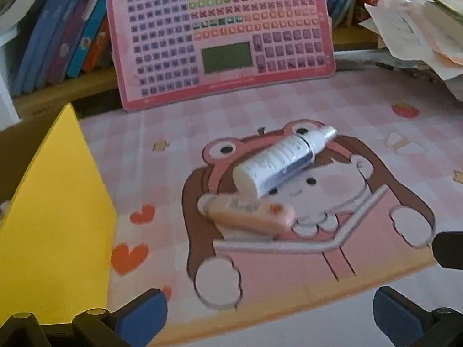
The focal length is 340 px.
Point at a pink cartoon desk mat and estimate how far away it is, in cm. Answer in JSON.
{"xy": [316, 250], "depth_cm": 25.5}
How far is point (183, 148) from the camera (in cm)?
36.4
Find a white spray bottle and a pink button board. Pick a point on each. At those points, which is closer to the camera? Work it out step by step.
White spray bottle: pixel (284, 160), depth: about 29.1 cm
Pink button board: pixel (220, 27), depth: about 42.4 cm
Depths: 29.1 < 42.4
Closer: white spray bottle
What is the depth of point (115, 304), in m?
0.228
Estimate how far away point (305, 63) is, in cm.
46.3
